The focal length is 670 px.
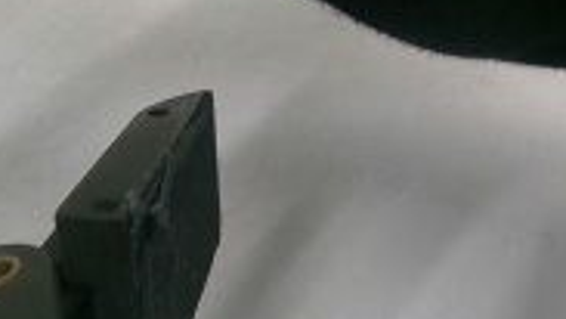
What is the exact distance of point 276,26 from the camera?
7.75 inches

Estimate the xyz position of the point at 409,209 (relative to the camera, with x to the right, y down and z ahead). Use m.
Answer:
(0.034, 0.013, 0.179)

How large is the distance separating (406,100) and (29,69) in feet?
0.336

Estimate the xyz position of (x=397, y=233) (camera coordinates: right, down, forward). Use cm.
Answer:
(3.0, 1.9, 17.3)

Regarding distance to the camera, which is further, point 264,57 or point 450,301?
point 264,57

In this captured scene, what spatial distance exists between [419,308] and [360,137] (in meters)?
0.049

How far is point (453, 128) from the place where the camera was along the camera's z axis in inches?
7.76

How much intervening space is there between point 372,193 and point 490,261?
0.037 meters

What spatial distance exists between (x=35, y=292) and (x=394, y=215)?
4.82 inches

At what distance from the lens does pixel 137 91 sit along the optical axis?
172mm

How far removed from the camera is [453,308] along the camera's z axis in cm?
16.7

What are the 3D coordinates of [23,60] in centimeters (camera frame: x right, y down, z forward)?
(-6.3, -2.4, 16.8)

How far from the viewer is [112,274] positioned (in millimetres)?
72

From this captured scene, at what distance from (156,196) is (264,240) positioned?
0.085 metres

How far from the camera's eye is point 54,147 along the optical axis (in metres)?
0.159

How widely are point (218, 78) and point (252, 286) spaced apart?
2.27 inches

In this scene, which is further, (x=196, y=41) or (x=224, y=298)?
(x=196, y=41)

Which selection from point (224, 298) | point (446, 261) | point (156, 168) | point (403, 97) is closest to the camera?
point (156, 168)

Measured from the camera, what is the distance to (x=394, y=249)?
0.561ft

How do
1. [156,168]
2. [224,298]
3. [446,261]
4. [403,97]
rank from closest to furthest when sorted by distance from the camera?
[156,168] < [224,298] < [446,261] < [403,97]

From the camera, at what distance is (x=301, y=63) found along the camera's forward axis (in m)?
0.193

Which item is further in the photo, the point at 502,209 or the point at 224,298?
the point at 502,209

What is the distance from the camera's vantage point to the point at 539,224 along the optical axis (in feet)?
0.618
